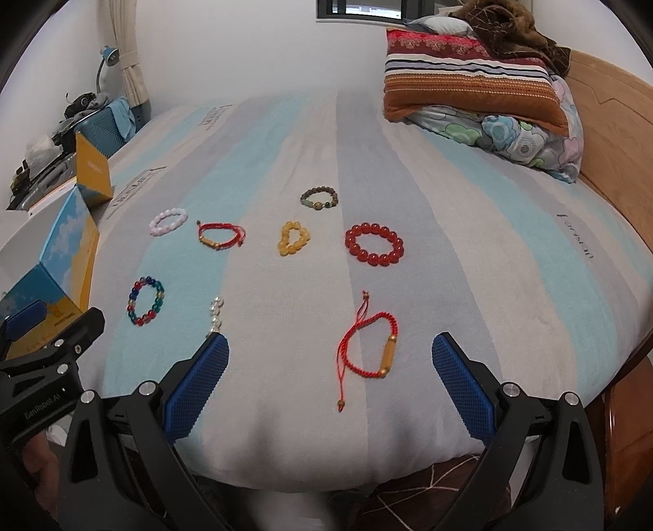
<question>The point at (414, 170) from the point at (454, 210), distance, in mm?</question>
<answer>~152 millimeters</answer>
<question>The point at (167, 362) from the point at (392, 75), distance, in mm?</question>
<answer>~970 millimeters</answer>
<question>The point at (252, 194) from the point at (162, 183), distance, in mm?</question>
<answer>~282 millimeters</answer>
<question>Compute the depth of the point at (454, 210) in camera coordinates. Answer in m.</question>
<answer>It's 0.384 meters away.</answer>
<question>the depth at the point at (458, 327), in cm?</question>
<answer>About 23.8 centimeters.</answer>
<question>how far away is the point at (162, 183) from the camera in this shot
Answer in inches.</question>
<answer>I'd estimate 18.5 inches.</answer>
